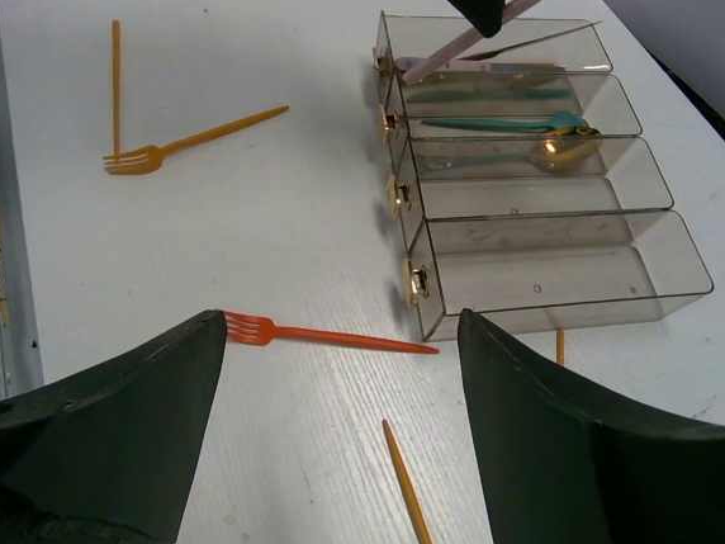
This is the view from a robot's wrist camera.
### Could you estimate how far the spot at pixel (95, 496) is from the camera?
About 7.8 centimetres from the camera.

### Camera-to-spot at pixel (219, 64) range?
51.3 centimetres or so.

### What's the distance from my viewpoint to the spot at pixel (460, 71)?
The camera is 47.9 centimetres from the spot at pixel (460, 71).

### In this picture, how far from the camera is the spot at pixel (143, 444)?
Close to 9.5 centimetres.

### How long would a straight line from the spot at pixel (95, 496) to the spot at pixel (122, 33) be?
They're about 56.7 centimetres apart.

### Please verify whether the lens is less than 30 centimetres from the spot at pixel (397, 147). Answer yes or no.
no

